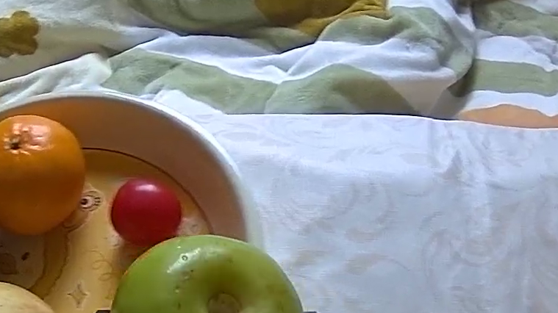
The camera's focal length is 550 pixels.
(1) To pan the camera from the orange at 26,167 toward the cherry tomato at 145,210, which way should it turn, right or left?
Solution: Right.
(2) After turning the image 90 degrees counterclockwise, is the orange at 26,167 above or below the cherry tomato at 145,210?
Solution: Below.
